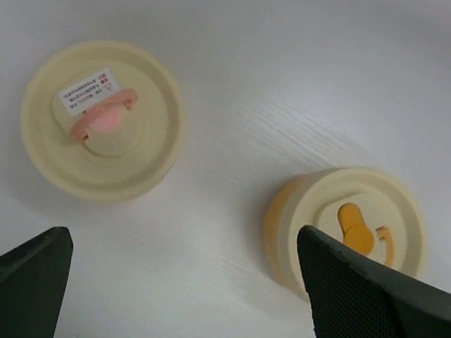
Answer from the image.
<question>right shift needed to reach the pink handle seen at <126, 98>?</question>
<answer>No.</answer>
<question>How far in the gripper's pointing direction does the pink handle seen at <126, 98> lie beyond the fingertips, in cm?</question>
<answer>Something like 15.0 cm.</answer>
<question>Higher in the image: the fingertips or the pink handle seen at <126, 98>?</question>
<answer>The pink handle seen at <126, 98> is higher in the image.</answer>
